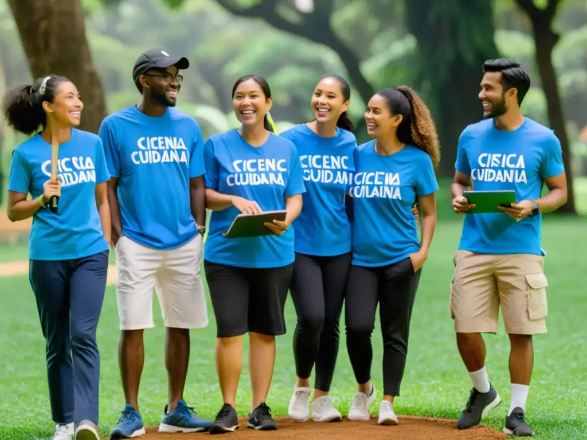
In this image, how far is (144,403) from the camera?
562 inches

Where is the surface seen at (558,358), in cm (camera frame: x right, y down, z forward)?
(241, 126, 1671)

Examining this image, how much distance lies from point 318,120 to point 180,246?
1.22 m

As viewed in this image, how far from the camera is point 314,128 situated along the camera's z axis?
461 inches

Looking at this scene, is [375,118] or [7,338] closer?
[375,118]

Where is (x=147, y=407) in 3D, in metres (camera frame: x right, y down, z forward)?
(-1.11, 1.42, 13.91)

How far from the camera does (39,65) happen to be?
28460mm

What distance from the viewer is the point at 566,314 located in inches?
841

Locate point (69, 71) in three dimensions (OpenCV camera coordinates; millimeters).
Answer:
(-3538, -2351, 29039)

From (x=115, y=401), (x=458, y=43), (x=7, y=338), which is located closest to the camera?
(x=115, y=401)

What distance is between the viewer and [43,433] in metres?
11.8

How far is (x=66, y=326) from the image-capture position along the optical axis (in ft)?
34.2

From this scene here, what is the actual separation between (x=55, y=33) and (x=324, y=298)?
17667 mm

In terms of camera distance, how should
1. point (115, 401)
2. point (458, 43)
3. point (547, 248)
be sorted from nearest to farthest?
point (115, 401), point (547, 248), point (458, 43)

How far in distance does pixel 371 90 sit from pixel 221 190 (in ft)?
160

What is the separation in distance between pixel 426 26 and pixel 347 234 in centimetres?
4232

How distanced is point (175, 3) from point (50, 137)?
160 ft

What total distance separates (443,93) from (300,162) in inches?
1605

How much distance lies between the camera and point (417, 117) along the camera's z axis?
11.6 m

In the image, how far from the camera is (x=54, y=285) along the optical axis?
402 inches

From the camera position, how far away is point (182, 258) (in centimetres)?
1107

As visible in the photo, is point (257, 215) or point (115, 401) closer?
point (257, 215)

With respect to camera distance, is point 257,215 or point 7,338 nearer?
point 257,215
